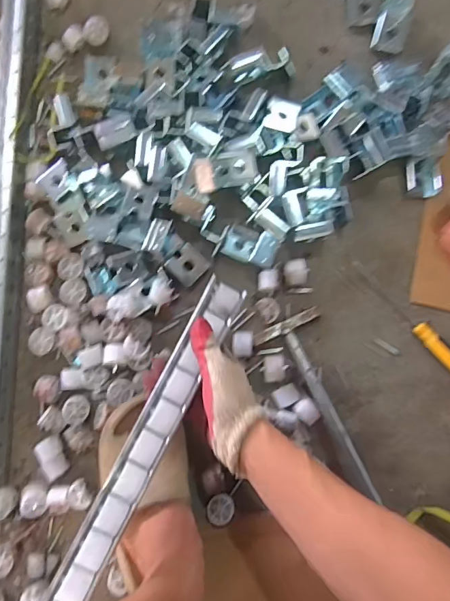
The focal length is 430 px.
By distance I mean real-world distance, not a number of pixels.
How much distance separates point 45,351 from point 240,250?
0.32m

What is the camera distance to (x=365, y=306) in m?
0.63

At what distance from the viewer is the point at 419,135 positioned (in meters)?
0.64

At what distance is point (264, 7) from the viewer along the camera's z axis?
71.6cm

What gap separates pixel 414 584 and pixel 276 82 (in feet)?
2.12

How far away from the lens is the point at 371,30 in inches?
26.98

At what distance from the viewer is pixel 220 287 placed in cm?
49.7

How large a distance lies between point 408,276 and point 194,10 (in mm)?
523

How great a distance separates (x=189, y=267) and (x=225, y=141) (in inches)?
7.69

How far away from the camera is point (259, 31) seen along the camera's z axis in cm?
69.2

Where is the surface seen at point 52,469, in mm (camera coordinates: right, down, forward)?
(-237, 233, 592)

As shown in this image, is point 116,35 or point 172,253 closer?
point 172,253

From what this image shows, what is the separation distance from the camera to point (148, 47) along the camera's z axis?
0.66 metres

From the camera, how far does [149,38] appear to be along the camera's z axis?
65.4cm

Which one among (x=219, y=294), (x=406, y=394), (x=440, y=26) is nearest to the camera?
(x=219, y=294)

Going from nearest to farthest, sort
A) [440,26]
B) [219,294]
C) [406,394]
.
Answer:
[219,294] < [406,394] < [440,26]

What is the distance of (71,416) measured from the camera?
588mm

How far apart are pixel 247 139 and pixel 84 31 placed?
12.41 inches

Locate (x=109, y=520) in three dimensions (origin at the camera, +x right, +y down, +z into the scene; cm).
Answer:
(-11.6, 22.0, 43.0)

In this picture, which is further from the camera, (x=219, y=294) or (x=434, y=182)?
(x=434, y=182)

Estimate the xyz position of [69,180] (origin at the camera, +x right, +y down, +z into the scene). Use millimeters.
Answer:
(-228, -176, 628)

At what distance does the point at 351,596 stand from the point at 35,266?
1.780 ft

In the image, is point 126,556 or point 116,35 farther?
point 116,35
